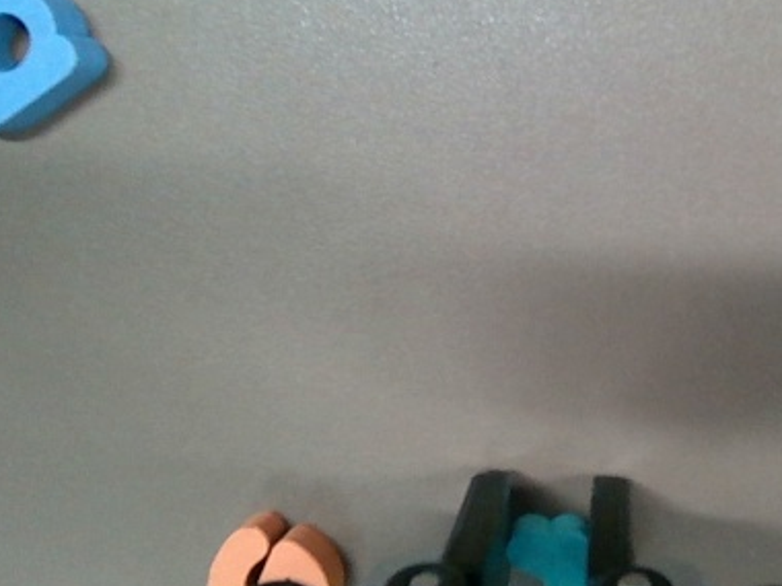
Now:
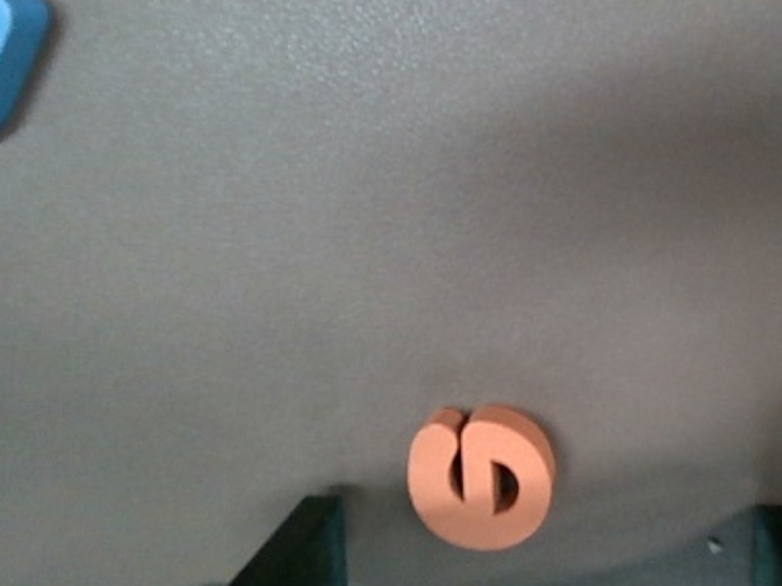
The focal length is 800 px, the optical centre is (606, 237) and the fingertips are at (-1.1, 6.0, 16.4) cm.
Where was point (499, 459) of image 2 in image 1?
[294, 578]
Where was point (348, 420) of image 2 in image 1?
[188, 489]
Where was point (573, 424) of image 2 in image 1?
[368, 562]
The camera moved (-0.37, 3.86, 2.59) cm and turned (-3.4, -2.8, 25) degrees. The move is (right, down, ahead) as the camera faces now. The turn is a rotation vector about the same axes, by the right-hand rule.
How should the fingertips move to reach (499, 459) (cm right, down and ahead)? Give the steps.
Same point in image 1: (294, 578)
Lens distortion: small
Without the rotation = (294, 578) rotated by (3.4, 2.8, -25) degrees = (500, 607)
Shift in y = 607 - 459 = 148 px
Pixels from centre = 607 - 237 = 370 px
Depth = (focal length · move down - pixels from centre · move ahead) / shift = (800 · 3.86 - 370 · 2.59) / 148 = (3088 - 958.3) / 148 = 2129.7 / 148 = 14.4 cm
Right of the camera = (x - centre x) · depth / focal length = (499 - 606) · 14.4 / 800 = -1.9 cm
Down from the camera = (y - centre y) · depth / focal length = (459 - 237) · 14.4 / 800 = 4.0 cm
From the fingertips = (right, down, depth) - fingertips = (-1.9, 4.0, 14.4) - (-1.1, 6.0, 16.4) = (-0.8, -2.0, -2.0) cm
Is that point where the fingertips would close? no
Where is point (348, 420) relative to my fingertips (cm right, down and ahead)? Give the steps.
Same point in image 1: (188, 489)
Lens distortion: small
Without the rotation = (188, 489) rotated by (3.4, 2.8, -25) degrees = (372, 572)
Shift in y = 572 - 420 = 152 px
Pixels from centre = 572 - 237 = 335 px
Depth = (focal length · move down - pixels from centre · move ahead) / shift = (800 · 3.86 - 335 · 2.59) / 152 = (3088 - 867.65) / 152 = 2220.35 / 152 = 14.6 cm
Right of the camera = (x - centre x) · depth / focal length = (348 - 606) · 14.6 / 800 = -4.7 cm
Down from the camera = (y - centre y) · depth / focal length = (420 - 237) · 14.6 / 800 = 3.3 cm
From the fingertips = (right, down, depth) - fingertips = (-4.7, 3.3, 14.6) - (-1.1, 6.0, 16.4) = (-3.6, -2.7, -1.8) cm
Is that point where the fingertips would close? no
